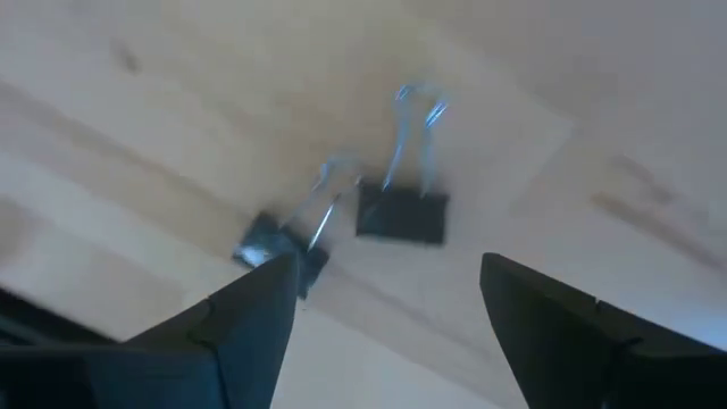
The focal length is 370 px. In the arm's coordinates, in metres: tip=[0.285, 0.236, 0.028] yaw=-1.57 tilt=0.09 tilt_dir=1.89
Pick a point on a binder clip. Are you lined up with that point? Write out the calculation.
Binder clip: pixel (402, 210)
Spot straight below the gripper: (398, 221)
Error right in the picture ≈ 0.001 m
Error up in the picture ≈ 0.004 m
Picture right, in the arm's axes = (cos(yaw), sin(yaw)) = (cos(-1.57), sin(-1.57)) = (0.001, -1.000)
Picture up, in the arm's axes = (-sin(yaw), cos(yaw)) = (1.000, 0.001)
Move = error right · picture right + error up · picture up = 0.001 · (0.001, -1.000) + 0.004 · (1.000, 0.001) = (0.004, -0.001) m
Target = tip + move = (0.285, 0.236) + (0.004, -0.001) = (0.289, 0.235) m
Length of the move = √(0.004² + (-0.001)²) = 0.004 m
Lined up (within 0.02 m)? 0.004 < 0.02, so yes
